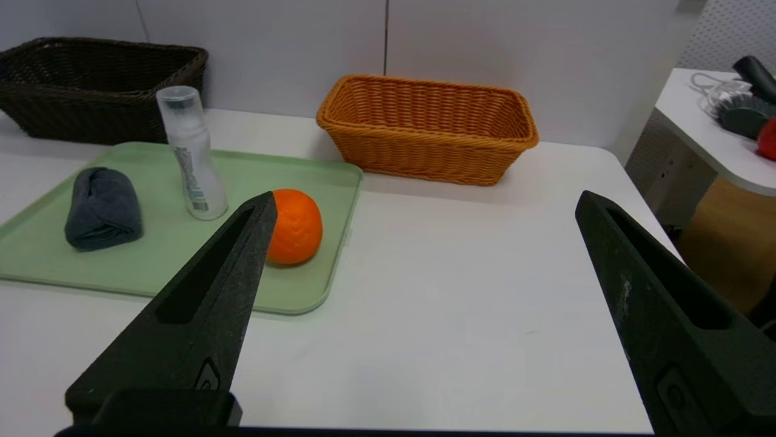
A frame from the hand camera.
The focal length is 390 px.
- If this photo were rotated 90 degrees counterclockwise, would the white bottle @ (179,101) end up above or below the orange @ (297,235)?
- Below
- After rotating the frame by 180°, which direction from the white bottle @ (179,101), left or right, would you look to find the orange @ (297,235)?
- Left
